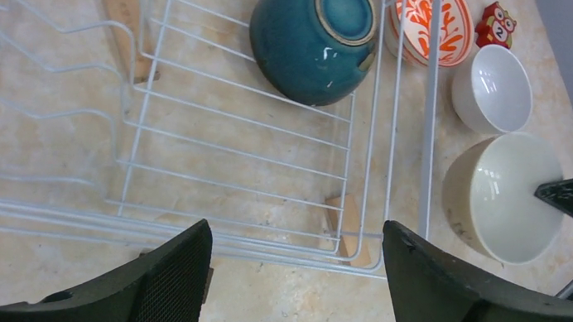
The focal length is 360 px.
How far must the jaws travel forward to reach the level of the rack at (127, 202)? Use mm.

95 mm

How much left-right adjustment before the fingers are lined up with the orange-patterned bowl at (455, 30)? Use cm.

right 18.8 cm

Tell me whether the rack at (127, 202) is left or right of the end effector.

left

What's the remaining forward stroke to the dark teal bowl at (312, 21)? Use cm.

19.6 cm

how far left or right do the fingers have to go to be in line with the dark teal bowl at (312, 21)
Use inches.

right 0.5 in

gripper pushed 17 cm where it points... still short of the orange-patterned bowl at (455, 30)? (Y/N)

Y

